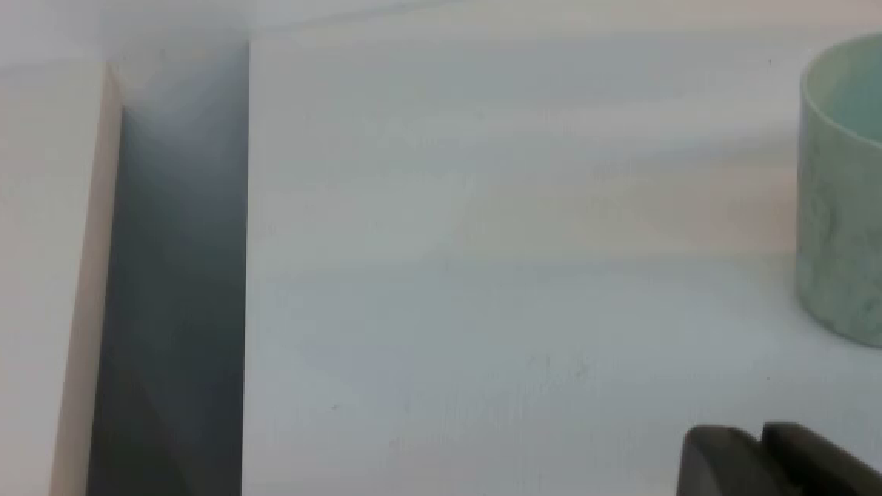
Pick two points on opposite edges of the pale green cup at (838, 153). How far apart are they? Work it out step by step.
Actual span ≈ 9.6 cm
Edge pixels: (838, 43), (838, 333)
Span in pixels = 333 − 43 = 290 px
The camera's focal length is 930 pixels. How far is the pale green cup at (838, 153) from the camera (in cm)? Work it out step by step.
Depth = focal length × actual span ÷ span in pixels = 930 × 9.6 ÷ 290 = 30.8 cm
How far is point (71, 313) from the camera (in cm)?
38.5
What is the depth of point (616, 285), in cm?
35.0
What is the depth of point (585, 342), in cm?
33.0
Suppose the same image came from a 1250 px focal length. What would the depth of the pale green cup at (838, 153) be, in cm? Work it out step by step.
Depth = focal length × actual span ÷ span in pixels = 1250 × 9.6 ÷ 290 = 41.4 cm
